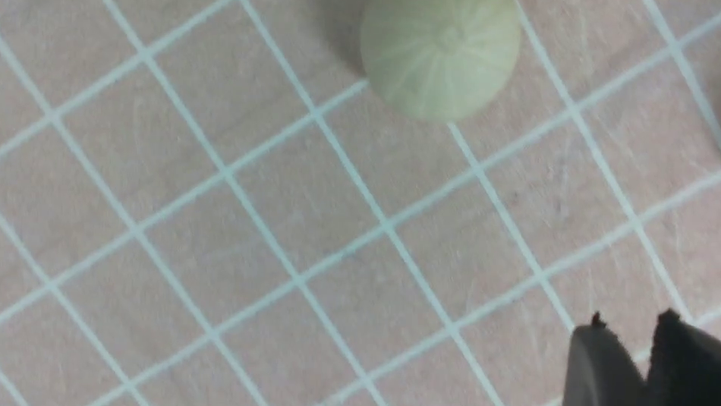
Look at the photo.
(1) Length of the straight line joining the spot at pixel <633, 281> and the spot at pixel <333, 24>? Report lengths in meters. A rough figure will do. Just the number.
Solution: 0.15
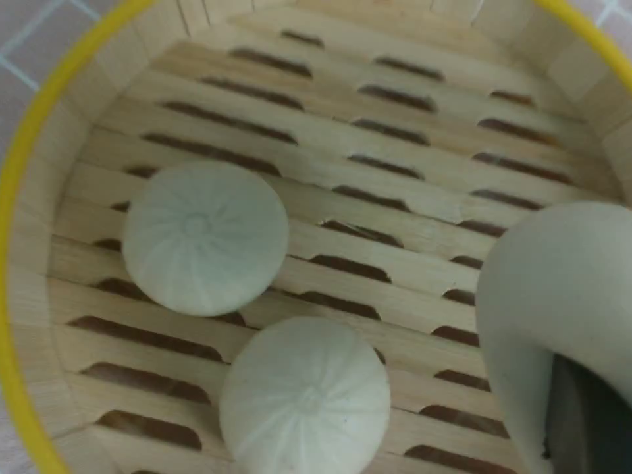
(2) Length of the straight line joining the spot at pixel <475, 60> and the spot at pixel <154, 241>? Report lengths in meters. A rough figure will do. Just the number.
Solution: 0.14
